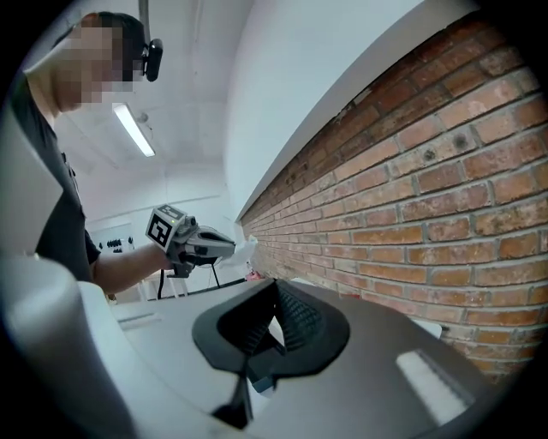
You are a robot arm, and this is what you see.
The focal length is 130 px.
**Need to know the nearer one: the spot at pixel (259, 120) or the spot at pixel (168, 280). Answer in a sentence.**
Weighing the spot at pixel (259, 120) against the spot at pixel (168, 280) for camera distance, the nearer is the spot at pixel (259, 120).

**In terms of distance from the camera, by what margin does the spot at pixel (178, 291) exceed the spot at pixel (339, 225)? I need it in inches. Answer in a sentence.**
From the camera, the spot at pixel (178, 291) is more distant than the spot at pixel (339, 225) by 69 in.

**distance from camera to the spot at pixel (219, 240)? I need it in inches. Answer in a sentence.**
The camera is separated from the spot at pixel (219, 240) by 11 in.

**Depth to the spot at pixel (326, 252), please. I need it in inches. Answer in a sentence.**
The z-distance from the camera to the spot at pixel (326, 252) is 23 in.

**What depth does the camera see the spot at pixel (207, 107) at? I need it in inches. Answer in a sentence.**
The distance between the lens and the spot at pixel (207, 107) is 61 in.

**Now find how far the spot at pixel (168, 280) is from the spot at pixel (207, 107). I need it in inches. Answer in a sentence.**
As the crow flies, the spot at pixel (207, 107) to the spot at pixel (168, 280) is 135 in.

